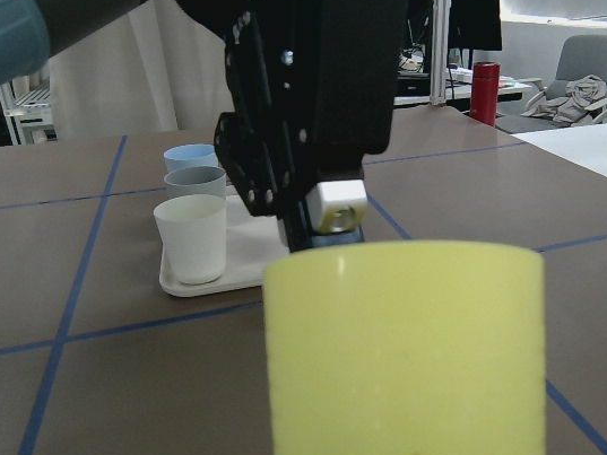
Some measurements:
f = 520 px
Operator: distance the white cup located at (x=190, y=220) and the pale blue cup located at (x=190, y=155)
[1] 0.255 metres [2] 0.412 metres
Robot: [1]
